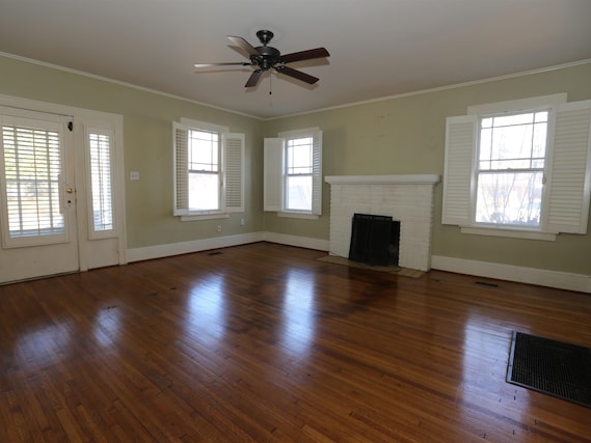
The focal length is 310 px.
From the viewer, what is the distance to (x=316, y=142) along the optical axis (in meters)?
6.06

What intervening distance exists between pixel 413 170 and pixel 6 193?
557 cm

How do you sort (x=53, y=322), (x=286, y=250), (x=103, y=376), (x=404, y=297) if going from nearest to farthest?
(x=103, y=376) < (x=53, y=322) < (x=404, y=297) < (x=286, y=250)

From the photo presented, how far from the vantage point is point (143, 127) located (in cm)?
492

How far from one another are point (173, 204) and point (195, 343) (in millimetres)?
3439

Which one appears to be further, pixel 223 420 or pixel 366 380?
pixel 366 380

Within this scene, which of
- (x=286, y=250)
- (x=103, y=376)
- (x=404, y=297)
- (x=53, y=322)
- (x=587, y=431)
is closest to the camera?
(x=587, y=431)

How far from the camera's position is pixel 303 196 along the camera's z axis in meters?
6.46

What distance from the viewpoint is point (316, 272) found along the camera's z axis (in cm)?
463

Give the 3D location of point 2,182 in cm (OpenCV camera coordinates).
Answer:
(-350, -47, 364)

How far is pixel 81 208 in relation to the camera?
4.29m

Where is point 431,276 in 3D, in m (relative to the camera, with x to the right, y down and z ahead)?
(1.96, 0.79, 4.51)

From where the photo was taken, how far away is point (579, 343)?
2568 millimetres

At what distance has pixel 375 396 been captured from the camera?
1.86m

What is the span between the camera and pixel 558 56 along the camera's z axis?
11.8ft

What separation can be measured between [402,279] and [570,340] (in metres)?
1.89

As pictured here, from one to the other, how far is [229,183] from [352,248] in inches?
108

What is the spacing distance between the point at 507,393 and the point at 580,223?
2.97 metres

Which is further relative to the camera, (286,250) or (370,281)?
(286,250)

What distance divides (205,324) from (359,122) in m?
4.34

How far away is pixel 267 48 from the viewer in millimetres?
2837

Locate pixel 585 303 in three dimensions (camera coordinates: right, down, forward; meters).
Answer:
(3.20, 0.91, 3.49)

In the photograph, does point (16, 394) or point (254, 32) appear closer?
point (16, 394)
